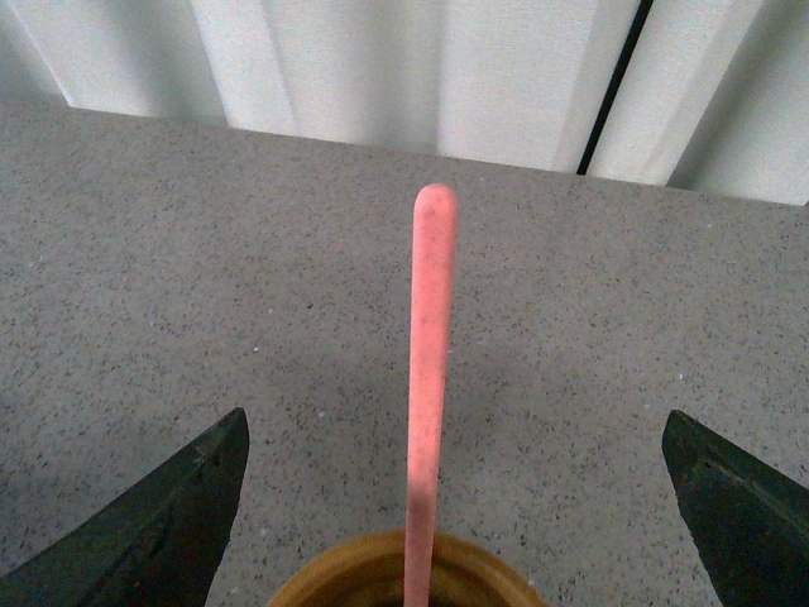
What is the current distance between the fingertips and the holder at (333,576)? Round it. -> About 2 inches straight-line.
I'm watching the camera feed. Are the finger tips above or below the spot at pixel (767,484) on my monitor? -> In the shot, the finger tips are above the spot at pixel (767,484).
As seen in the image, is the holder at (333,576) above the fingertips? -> No.
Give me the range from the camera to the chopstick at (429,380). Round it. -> It's 4 inches away.
